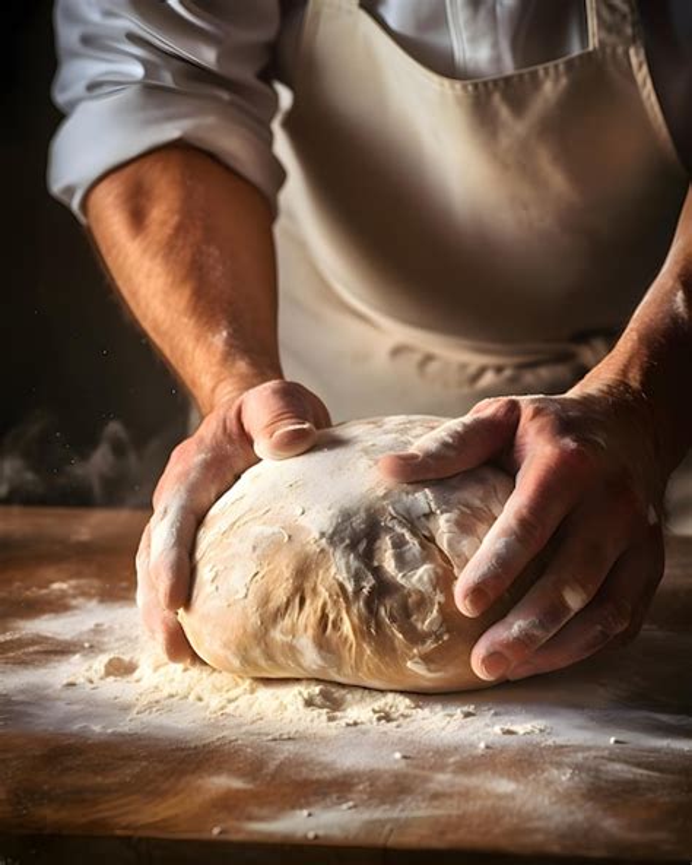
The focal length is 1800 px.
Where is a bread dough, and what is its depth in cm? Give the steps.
Location: (343, 566)
Edge pixels: (180, 612), (498, 513)
Size in the image = √((498 − 180)² + (612 − 513)²) = 333 px
Physical size ≈ 22.0 cm
Depth = focal length × physical size ÷ size in the image = 1800 × 22.0 ÷ 333 = 118.9 cm
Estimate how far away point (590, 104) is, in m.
1.558
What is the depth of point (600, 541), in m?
1.198
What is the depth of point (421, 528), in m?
1.191
